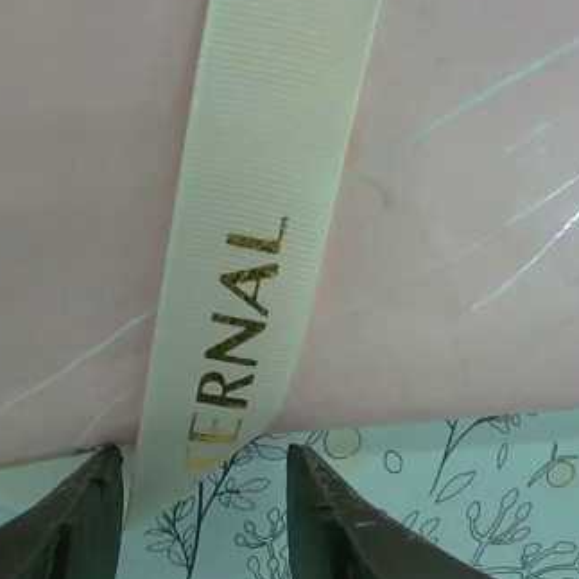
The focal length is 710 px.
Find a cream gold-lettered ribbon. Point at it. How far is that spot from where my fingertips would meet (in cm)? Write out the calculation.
Where the fingertips would meet: pixel (201, 467), depth ≈ 14.9 cm
Cream gold-lettered ribbon: pixel (294, 6), depth ≈ 10.3 cm
Ahead = object depth - fingertip depth = 10.3 - 14.9 = -4.6 cm
Right of the fingertips ≈ 1.4 cm
Down from the fingertips ≈ -7.4 cm
Straight-line distance = √(ahead² + right² + down²) = √((-4.6)² + 1.4² + (-7.4)²) = 8.8 cm
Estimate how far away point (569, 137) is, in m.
0.10
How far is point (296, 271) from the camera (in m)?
0.12
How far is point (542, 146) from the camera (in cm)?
10.4
